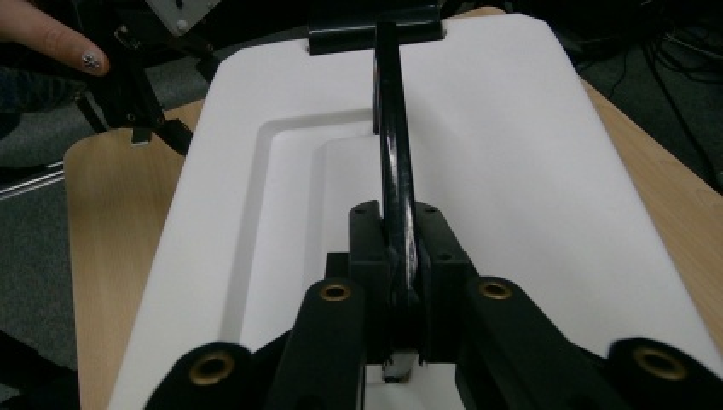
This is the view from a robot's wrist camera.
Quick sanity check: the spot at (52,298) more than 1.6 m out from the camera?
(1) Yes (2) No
2
